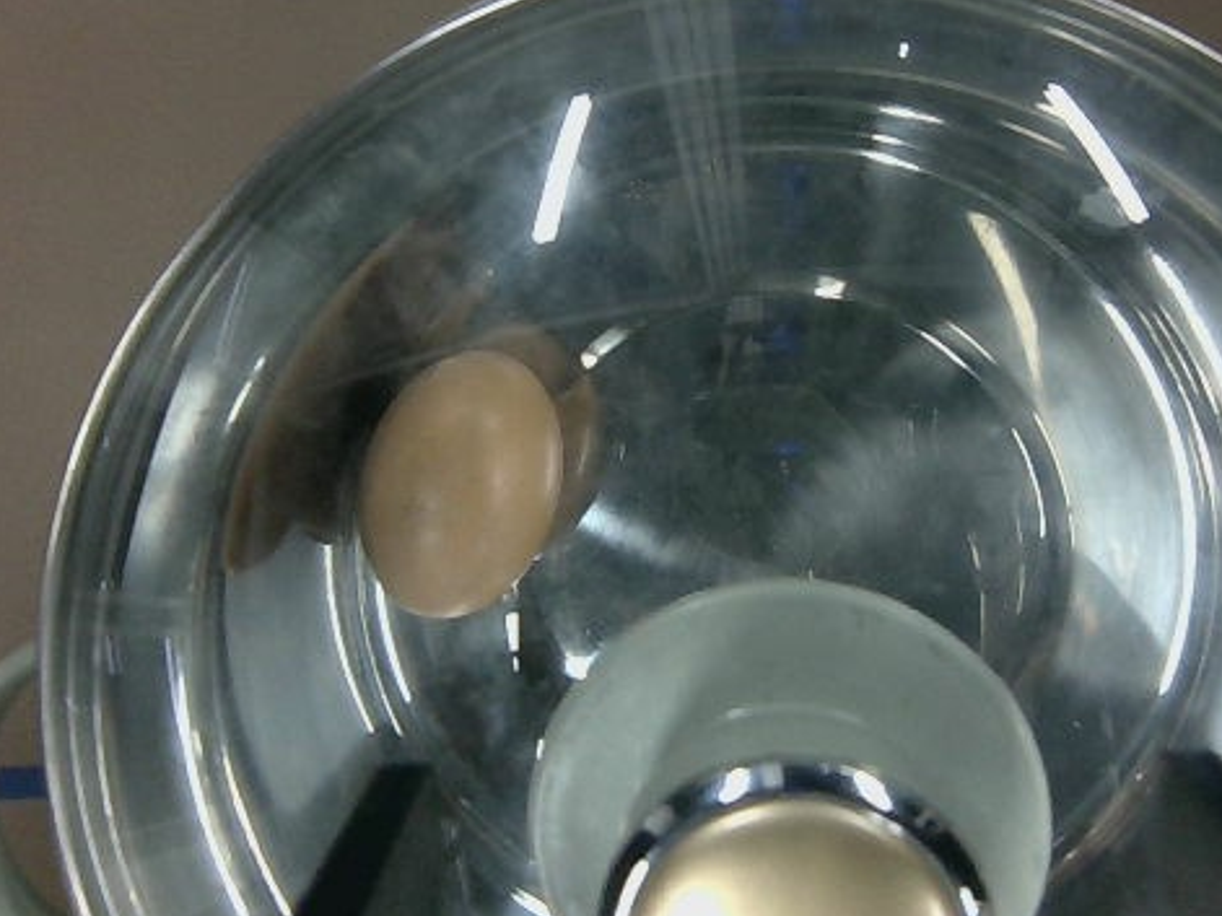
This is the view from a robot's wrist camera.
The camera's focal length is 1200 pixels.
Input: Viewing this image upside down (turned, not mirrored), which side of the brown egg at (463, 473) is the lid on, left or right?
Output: Left
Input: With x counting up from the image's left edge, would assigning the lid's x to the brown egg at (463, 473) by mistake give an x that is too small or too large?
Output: Too large
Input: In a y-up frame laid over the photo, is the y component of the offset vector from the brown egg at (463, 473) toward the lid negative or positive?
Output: Positive
